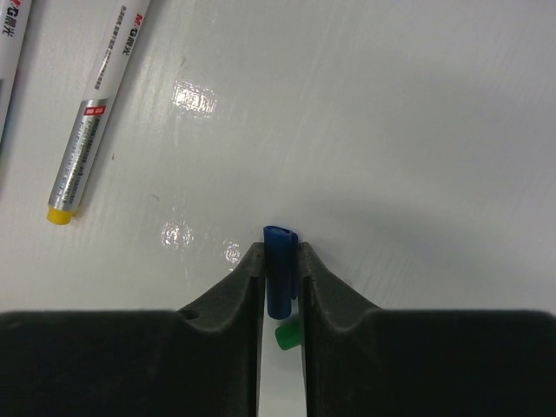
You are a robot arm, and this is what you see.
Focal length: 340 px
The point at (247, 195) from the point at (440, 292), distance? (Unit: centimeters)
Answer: 9.8 centimetres
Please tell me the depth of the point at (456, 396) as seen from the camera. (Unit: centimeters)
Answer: 3.0 centimetres
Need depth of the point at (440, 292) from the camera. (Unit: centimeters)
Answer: 15.5 centimetres
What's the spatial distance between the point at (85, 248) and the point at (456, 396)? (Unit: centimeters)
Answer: 16.2 centimetres
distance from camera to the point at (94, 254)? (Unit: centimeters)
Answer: 15.4 centimetres
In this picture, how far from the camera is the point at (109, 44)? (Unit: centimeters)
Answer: 12.4 centimetres
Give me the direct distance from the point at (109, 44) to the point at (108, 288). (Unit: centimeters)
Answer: 10.5 centimetres
